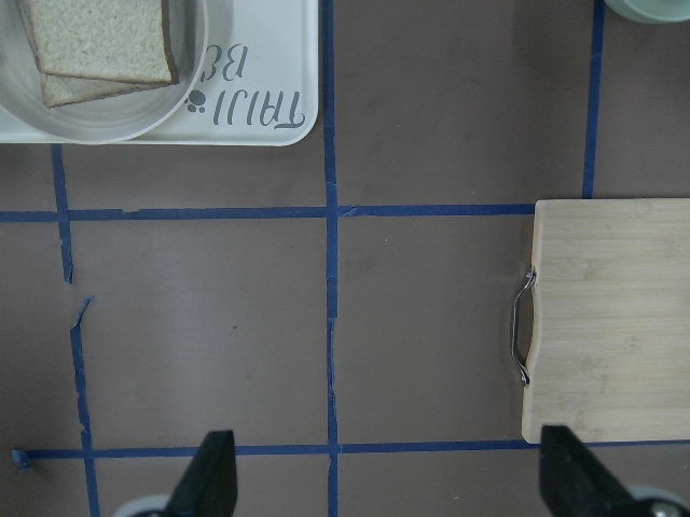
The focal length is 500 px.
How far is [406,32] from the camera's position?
43.4cm

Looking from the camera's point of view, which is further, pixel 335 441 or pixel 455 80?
pixel 335 441

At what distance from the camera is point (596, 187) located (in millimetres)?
461

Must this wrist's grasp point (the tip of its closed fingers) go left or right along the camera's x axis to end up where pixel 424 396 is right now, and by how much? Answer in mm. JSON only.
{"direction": "right", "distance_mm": 64}

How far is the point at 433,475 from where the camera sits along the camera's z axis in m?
0.510

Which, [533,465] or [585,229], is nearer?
[585,229]

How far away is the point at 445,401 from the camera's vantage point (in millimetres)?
496

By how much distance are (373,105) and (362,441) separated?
1.064 feet

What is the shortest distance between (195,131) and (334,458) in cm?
34.2

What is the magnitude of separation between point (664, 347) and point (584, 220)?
0.149 meters

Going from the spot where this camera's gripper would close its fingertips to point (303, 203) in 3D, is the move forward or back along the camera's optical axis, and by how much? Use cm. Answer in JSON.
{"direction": "forward", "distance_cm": 29.8}

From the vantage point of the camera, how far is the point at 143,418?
0.490 meters

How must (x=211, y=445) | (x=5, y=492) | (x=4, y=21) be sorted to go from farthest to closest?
(x=5, y=492), (x=4, y=21), (x=211, y=445)

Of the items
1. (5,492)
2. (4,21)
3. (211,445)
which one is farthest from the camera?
(5,492)

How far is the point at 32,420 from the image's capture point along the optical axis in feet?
1.598

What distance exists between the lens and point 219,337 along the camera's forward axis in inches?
18.82

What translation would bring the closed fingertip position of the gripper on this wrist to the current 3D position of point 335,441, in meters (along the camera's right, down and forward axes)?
(-0.023, 0.125, 0.341)

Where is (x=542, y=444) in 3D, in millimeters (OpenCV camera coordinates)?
(56, 53, 142)

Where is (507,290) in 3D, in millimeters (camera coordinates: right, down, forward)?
(152, 30, 477)

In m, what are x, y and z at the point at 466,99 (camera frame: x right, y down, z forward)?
(0.106, -0.141, 0.445)

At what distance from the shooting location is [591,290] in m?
0.462

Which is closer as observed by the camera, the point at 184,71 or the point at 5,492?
the point at 184,71

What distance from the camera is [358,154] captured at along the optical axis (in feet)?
1.482

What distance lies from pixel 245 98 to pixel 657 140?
0.373m

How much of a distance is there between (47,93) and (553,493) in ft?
1.508

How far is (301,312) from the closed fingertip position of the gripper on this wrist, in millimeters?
321

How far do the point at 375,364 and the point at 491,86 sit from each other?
0.278m
